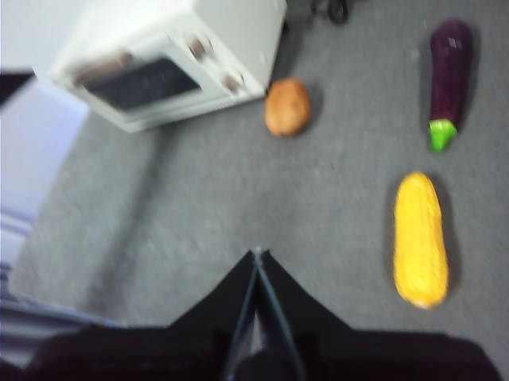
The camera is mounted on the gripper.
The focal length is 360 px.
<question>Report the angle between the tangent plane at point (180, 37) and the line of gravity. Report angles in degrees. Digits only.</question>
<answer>3</answer>
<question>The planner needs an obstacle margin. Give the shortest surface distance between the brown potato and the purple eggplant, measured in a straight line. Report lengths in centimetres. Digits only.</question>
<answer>15.2</answer>
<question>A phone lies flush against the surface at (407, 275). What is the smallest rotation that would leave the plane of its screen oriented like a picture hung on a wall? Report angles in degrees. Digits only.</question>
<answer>66</answer>
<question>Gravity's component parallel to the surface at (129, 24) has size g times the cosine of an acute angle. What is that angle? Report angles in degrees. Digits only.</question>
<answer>88</answer>
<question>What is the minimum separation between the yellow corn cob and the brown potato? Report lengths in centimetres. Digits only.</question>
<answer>16.8</answer>
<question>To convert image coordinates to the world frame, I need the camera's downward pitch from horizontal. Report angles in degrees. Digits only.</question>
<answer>47</answer>
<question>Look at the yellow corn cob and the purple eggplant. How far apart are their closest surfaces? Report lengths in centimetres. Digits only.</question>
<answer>3.6</answer>
